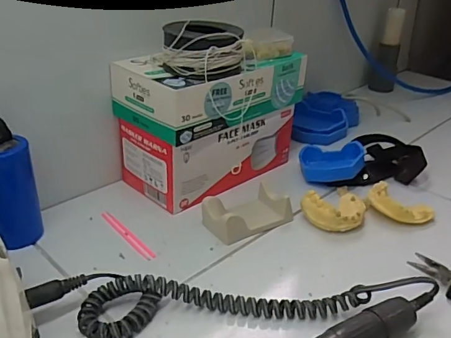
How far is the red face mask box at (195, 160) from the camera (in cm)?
56.5
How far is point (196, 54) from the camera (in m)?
0.451
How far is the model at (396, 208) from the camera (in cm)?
51.6
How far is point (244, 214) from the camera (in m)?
0.473
